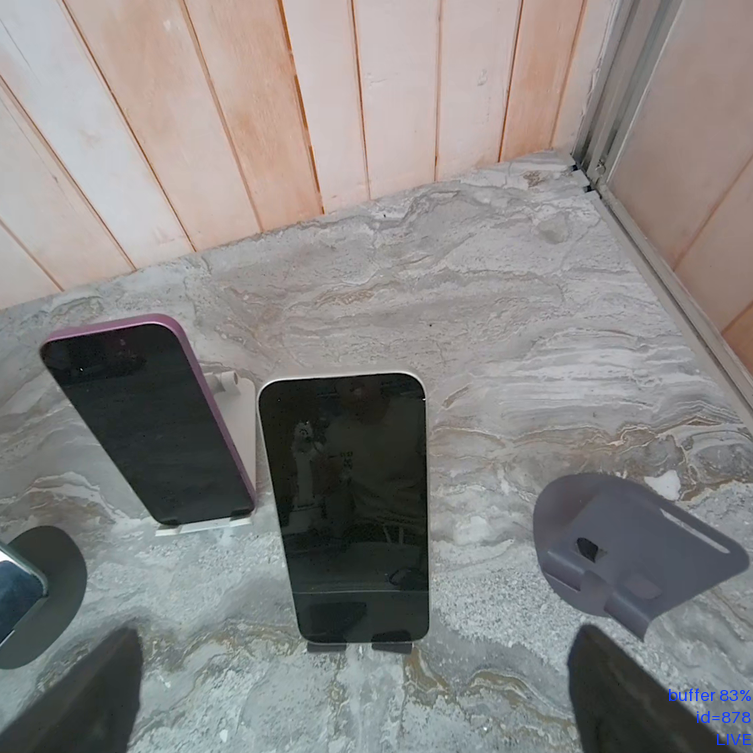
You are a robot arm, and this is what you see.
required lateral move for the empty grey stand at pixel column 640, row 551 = right
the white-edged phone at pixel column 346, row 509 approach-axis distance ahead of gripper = 10.0 centimetres
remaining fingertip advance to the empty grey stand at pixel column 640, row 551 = 9.7 centimetres
